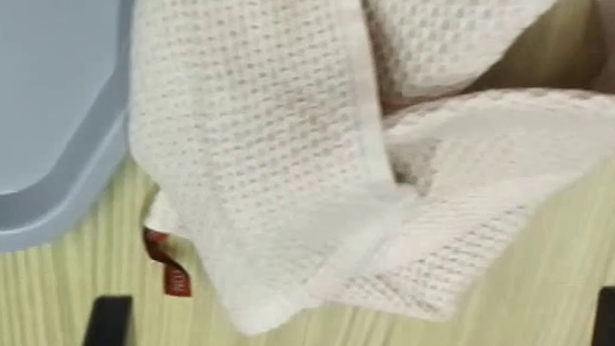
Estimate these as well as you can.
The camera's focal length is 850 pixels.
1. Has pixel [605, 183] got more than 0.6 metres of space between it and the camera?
no
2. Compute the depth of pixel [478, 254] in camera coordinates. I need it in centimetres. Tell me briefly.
Pixel [478, 254] sits 35.5 centimetres from the camera.
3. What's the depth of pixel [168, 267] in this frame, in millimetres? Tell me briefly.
Along the camera's viewing axis, pixel [168, 267] is 363 millimetres out.
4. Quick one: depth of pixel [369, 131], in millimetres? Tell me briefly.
The z-distance from the camera to pixel [369, 131] is 279 millimetres.
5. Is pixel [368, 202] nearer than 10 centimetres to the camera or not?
no
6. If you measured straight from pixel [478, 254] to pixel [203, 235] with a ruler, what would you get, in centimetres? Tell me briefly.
The straight-line distance between pixel [478, 254] and pixel [203, 235] is 11.5 centimetres.
